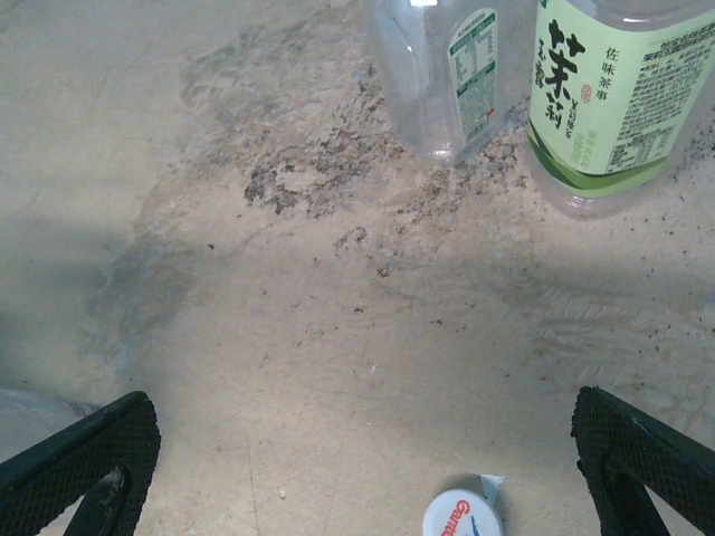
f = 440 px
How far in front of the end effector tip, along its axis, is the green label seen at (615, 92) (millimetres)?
around 95 millimetres
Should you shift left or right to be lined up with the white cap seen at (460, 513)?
right
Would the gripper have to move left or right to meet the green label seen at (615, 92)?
right
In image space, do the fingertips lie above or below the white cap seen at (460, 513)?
above
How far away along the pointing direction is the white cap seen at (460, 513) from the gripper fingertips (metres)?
around 0.041 metres
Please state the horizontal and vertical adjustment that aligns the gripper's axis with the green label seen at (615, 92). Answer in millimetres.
right: 88 millimetres and up: 57 millimetres
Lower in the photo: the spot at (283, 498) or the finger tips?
the spot at (283, 498)
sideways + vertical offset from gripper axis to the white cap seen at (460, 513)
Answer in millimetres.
right: 40 millimetres and down: 99 millimetres
